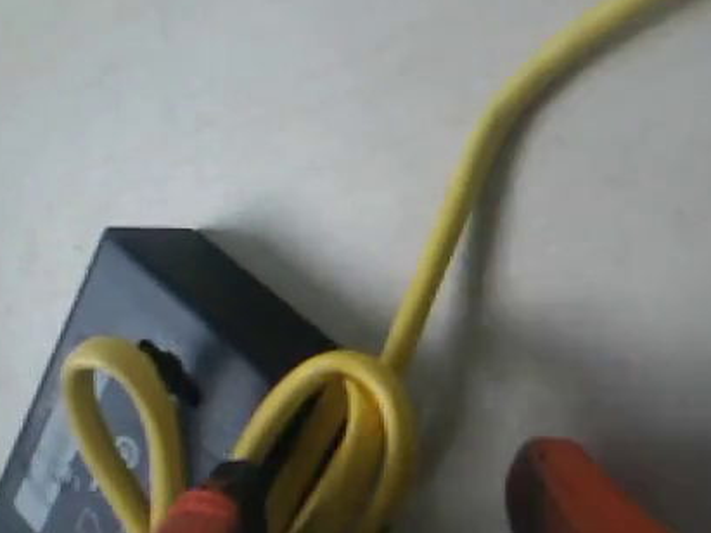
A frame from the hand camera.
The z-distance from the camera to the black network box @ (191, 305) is 14.8 centimeters.
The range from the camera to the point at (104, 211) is 19.4 centimeters.
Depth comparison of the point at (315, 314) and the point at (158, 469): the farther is the point at (315, 314).
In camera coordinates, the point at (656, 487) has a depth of 13.1 centimeters.
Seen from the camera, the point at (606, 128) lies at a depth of 13.4 centimeters.
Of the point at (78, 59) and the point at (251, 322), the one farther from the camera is the point at (78, 59).
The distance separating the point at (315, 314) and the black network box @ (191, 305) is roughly 2.6 centimeters.
